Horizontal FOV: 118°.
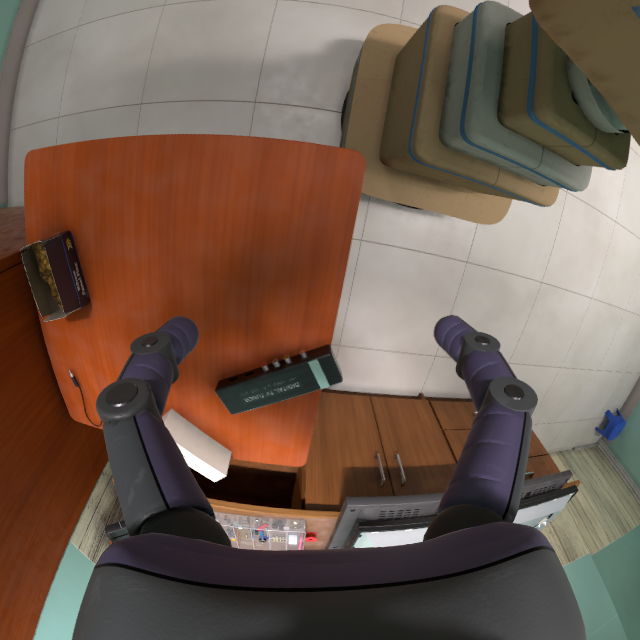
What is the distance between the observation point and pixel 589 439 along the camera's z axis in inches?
63.69

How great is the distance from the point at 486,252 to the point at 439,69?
772mm

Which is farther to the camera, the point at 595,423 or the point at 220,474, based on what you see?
the point at 595,423

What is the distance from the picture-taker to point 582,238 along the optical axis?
96.7 centimetres

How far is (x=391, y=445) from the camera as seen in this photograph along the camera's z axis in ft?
3.097

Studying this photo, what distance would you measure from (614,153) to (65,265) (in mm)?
727

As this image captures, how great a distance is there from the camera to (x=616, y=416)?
56.19 inches

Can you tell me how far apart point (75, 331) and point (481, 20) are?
30.02 inches

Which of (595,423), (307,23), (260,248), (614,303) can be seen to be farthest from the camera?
(595,423)

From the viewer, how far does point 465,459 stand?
6.6 centimetres

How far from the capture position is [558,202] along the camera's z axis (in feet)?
2.971

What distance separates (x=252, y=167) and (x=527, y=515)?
1.025 meters

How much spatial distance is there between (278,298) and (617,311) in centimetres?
182.9

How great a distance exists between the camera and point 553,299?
1090mm

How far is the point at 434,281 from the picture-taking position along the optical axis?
3.427 feet

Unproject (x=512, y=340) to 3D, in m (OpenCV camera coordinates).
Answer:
(0.837, 0.089, 1.170)

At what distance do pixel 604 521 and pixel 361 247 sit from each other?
2.168m

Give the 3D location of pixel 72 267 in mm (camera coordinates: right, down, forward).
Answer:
(-329, -70, 317)

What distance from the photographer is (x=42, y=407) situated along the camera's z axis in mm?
389

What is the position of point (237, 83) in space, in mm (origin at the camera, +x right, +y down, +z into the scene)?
(-253, -724, 735)

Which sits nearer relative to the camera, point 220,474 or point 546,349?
point 220,474

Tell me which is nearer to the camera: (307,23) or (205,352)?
(205,352)

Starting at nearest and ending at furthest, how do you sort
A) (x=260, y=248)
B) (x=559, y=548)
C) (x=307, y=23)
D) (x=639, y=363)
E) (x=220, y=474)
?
(x=260, y=248) < (x=220, y=474) < (x=307, y=23) < (x=559, y=548) < (x=639, y=363)
